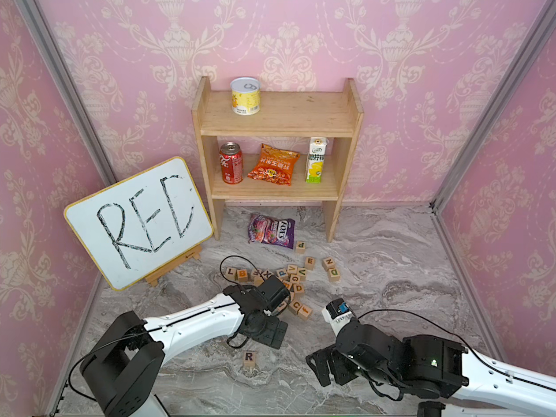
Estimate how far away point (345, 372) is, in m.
0.612
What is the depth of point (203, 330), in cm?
53.3
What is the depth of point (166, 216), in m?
0.964
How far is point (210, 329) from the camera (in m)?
0.548
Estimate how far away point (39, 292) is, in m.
0.816
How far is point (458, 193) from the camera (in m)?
1.151
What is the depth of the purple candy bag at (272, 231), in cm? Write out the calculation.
Edge pixels: (249, 228), (295, 234)
True size ≈ 16.4 cm
Apparent size = √((295 - 249)² + (234 - 228)²) = 46 px
Focal length ≈ 330 px
Depth = focal length × true size / apparent size = 330 × 16.4 / 46 = 117.7 cm
